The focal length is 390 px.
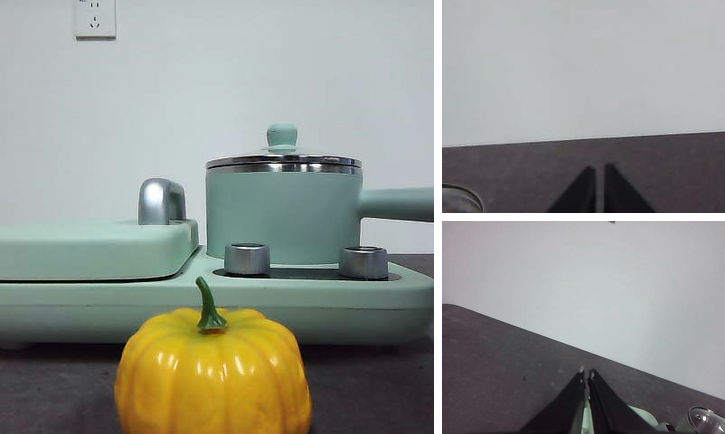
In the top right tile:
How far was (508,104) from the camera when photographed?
2.674 ft

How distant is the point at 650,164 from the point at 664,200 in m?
0.107

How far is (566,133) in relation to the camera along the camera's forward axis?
82.6 cm

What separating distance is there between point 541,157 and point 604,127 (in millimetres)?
142

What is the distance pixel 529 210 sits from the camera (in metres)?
0.615

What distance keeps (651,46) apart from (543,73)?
0.726ft

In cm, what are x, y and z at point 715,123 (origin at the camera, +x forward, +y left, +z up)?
(77.4, -26.4, -3.5)

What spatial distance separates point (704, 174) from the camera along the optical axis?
0.646 metres

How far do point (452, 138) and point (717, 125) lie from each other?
0.558m

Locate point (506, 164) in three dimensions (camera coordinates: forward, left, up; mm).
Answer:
(766, 148, -111)

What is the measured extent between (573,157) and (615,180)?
653mm

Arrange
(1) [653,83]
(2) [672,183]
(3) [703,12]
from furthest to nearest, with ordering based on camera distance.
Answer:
(1) [653,83] > (3) [703,12] > (2) [672,183]

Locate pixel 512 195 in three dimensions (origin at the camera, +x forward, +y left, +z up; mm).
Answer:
(664, 117, -146)

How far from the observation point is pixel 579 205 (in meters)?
0.096

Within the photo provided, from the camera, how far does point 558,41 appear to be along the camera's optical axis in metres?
0.749

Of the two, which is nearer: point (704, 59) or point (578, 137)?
point (704, 59)

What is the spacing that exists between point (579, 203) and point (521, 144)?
29.65 inches

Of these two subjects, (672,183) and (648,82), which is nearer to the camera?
(672,183)

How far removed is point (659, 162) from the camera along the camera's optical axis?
2.297ft

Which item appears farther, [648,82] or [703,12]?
[648,82]

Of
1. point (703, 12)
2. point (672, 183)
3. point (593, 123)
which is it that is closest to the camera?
point (672, 183)

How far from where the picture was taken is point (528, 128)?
32.73 inches

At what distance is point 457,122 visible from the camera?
845mm
